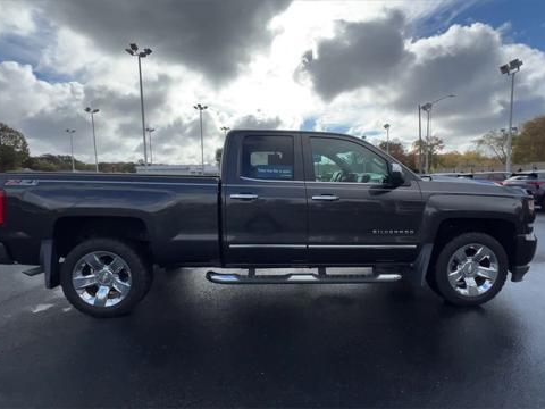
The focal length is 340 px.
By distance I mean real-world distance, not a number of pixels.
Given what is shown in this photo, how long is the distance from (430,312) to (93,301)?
3869 millimetres

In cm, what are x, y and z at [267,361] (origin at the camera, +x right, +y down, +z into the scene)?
(-5, 137, 293)

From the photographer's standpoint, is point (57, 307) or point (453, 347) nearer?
point (453, 347)

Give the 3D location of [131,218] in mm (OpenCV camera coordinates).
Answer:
(-1617, 162, 3848)

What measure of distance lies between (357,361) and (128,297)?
8.34 feet

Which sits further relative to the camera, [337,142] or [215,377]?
[337,142]

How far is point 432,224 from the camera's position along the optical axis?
386 cm

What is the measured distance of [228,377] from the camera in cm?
271

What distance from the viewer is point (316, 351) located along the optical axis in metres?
3.08

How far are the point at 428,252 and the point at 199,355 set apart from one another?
2726 mm

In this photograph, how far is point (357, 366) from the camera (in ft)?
9.33

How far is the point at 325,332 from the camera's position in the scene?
344 centimetres

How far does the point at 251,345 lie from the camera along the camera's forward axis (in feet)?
10.5

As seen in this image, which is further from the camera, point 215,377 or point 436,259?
point 436,259

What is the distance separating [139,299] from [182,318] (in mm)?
542

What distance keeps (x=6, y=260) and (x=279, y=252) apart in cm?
308

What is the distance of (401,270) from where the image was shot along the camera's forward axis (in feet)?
13.4

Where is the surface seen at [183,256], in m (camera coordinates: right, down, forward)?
(-1.01, 0.58, 3.79)

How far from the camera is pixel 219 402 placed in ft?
7.99

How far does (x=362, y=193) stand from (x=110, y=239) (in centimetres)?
294

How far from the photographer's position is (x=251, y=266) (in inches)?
154
